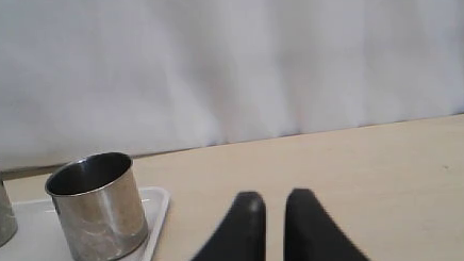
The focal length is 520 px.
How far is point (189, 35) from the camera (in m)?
0.671
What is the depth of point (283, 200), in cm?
57.7
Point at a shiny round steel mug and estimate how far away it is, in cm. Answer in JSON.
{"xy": [112, 230], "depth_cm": 50.5}
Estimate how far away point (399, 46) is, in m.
0.700
